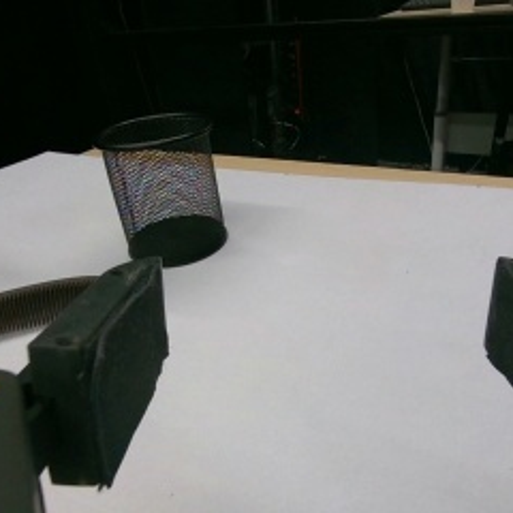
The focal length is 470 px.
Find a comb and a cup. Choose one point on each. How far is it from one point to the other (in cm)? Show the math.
Comb: pixel (20, 308), depth: about 31.7 cm
Cup: pixel (154, 146), depth: about 31.0 cm
Gap in the image plane: about 14.5 cm
Depth gap = 31.7 - 31.0 = 0.7 cm
Total distance = sqrt(gap in the image plane^2 + depth gap^2) = sqrt(14.5^2 + 0.7^2) = 14.5 cm
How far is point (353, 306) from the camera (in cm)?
29.5
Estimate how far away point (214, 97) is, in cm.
167.0
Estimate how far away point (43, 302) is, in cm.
32.2
